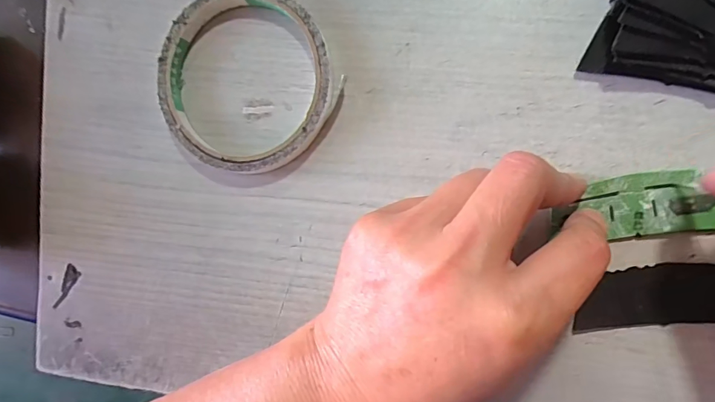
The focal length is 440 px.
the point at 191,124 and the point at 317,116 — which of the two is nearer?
the point at 317,116

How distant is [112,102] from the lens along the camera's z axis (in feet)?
0.81

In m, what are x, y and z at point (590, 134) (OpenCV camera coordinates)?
(0.107, -0.031, 0.194)

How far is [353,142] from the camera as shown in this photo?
0.723ft

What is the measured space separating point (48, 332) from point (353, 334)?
0.614 ft

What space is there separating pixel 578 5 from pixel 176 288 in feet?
0.79

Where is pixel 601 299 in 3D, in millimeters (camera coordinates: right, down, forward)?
(111, 44, 189)

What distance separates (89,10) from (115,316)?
162mm

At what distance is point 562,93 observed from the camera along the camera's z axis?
0.20 meters

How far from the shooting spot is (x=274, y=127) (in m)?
0.23

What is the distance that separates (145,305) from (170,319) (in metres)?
0.01

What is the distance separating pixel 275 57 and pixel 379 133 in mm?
66

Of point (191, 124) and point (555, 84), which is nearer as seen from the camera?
point (555, 84)

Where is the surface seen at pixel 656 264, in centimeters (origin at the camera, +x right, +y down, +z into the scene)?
(13.4, 2.8, 18.5)

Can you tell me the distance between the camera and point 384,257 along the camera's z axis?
15.8 centimetres

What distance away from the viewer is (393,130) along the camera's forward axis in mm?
216

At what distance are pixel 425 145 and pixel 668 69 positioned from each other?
0.11m

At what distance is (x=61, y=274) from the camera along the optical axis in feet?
0.83

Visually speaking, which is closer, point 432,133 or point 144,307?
point 432,133

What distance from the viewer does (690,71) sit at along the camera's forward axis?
0.18 meters

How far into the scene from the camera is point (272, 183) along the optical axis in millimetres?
228
